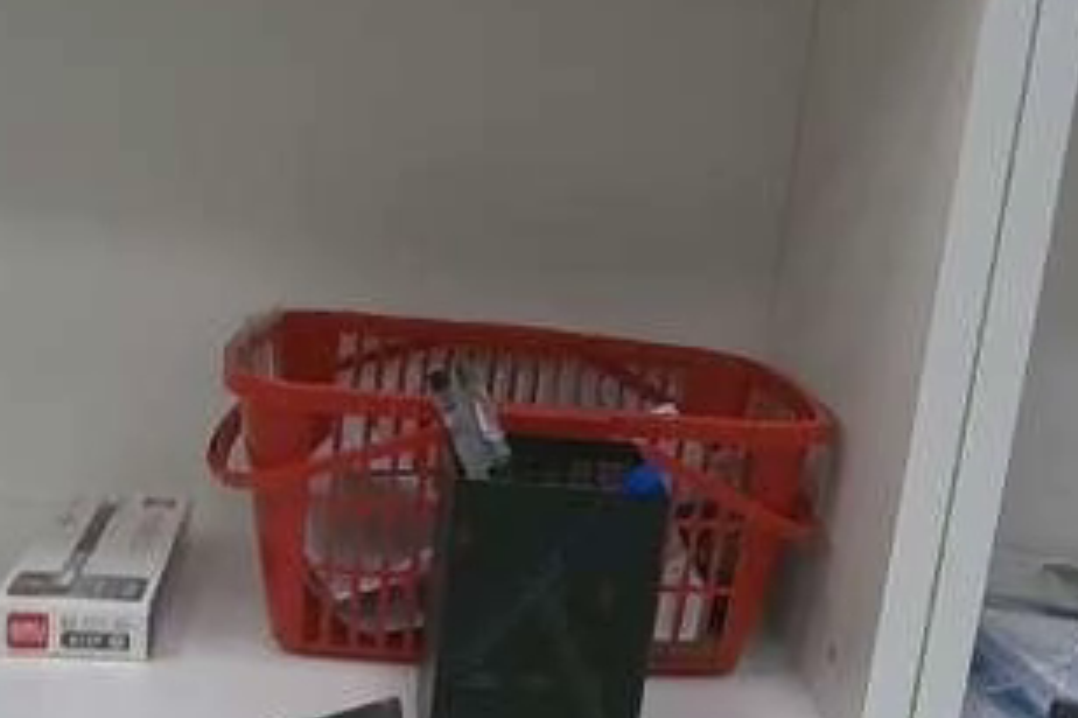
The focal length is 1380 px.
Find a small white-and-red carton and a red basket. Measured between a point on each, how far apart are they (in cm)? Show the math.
Small white-and-red carton: at (96, 579), depth ≈ 54.0 cm
Red basket: at (316, 404), depth ≈ 50.3 cm
Gap in the image plane ≈ 11.8 cm
Depth gap = 54.0 − 50.3 = 3.7 cm
Straight-line distance = √(gap in the image plane² + depth gap²) = √(11.8² + 3.7²) = 12.4 cm
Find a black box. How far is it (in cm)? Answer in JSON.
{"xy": [530, 618], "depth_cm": 45.1}
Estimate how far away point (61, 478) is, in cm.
68.1
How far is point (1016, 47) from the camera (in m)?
0.461
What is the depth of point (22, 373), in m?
0.667
